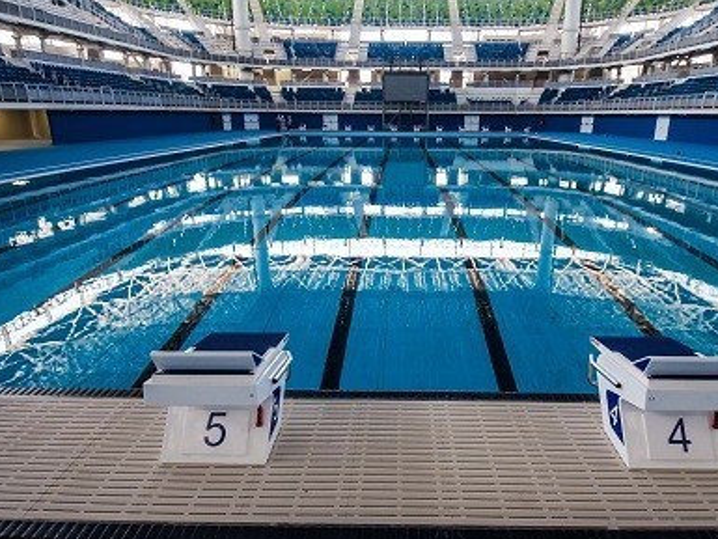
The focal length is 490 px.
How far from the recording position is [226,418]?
97.6 inches

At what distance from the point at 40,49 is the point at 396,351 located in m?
27.4

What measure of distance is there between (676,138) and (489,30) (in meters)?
21.8

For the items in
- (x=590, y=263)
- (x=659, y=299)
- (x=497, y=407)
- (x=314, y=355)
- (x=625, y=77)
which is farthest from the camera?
(x=625, y=77)

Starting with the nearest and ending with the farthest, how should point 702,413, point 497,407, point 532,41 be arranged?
point 702,413 < point 497,407 < point 532,41

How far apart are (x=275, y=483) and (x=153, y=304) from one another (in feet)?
12.2

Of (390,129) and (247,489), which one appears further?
(390,129)

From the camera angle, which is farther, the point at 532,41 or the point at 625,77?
the point at 532,41

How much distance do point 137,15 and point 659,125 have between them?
32810 millimetres

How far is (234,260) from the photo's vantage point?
6930 mm

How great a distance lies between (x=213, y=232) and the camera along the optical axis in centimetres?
843

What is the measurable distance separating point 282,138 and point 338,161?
10151mm

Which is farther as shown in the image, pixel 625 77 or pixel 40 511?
pixel 625 77

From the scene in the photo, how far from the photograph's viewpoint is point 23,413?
292cm

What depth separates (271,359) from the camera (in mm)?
2389

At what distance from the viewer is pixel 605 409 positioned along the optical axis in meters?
2.48

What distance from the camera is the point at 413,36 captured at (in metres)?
40.4

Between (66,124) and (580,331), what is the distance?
22428mm

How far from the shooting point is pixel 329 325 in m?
4.87

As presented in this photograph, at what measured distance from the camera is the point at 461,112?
103 feet

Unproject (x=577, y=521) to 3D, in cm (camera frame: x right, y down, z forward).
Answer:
(92, 105, 199)

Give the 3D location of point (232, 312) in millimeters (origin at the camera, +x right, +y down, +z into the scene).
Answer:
(-1255, 432, 5225)

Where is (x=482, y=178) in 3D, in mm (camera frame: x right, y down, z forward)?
(3643, -2644, 13800)
